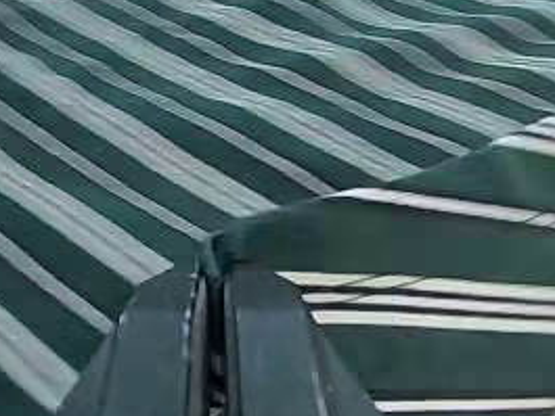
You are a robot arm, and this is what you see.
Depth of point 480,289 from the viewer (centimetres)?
13.5 centimetres

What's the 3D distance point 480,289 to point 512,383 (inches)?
0.8 inches

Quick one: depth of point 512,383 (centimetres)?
13.7 centimetres

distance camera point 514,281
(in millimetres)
139 millimetres

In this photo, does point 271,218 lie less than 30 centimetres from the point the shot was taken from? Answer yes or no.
yes

